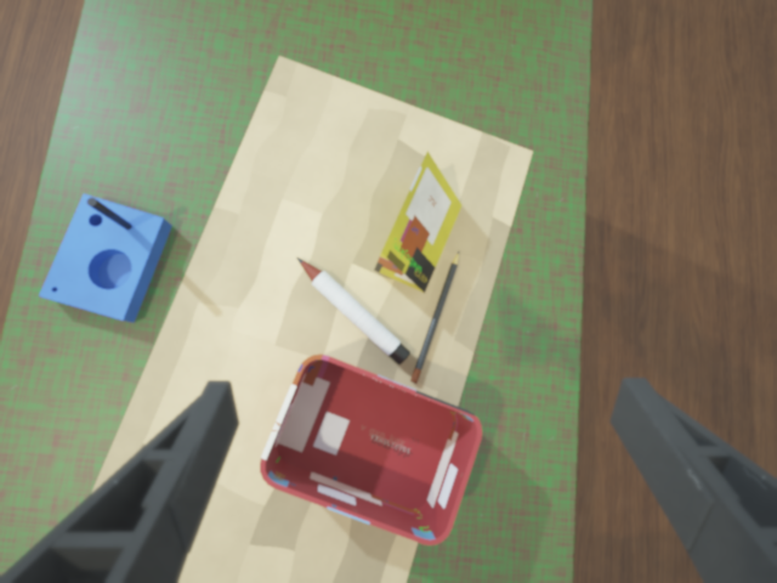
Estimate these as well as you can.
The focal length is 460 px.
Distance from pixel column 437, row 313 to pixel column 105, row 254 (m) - 0.31 m
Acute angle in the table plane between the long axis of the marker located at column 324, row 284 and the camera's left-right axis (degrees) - 43°
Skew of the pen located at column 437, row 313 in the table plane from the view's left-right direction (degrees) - 70°
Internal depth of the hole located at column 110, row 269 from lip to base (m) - 0.02 m
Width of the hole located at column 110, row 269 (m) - 0.04 m
